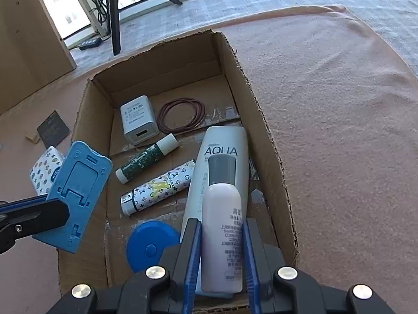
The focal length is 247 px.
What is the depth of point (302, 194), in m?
0.20
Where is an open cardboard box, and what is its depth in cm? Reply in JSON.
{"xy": [276, 172], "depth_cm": 16.0}
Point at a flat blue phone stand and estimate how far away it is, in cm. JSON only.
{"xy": [77, 193], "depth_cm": 15.1}
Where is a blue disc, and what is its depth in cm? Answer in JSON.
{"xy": [150, 245], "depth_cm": 18.4}
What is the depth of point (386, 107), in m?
0.23
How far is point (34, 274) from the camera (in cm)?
21.3
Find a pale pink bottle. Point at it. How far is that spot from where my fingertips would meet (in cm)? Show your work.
Where the fingertips would meet: at (222, 230), depth ≈ 12.9 cm
Pale pink bottle: at (222, 233), depth ≈ 11.2 cm
Forward = object depth - fingertip depth = 11.2 - 12.9 = -1.7 cm
Right of the fingertips ≈ 0.0 cm
Down from the fingertips ≈ -0.3 cm
Distance = √(forward² + right² + down²) = √((-1.7)² + 0.0² + (-0.3)²) = 1.7 cm
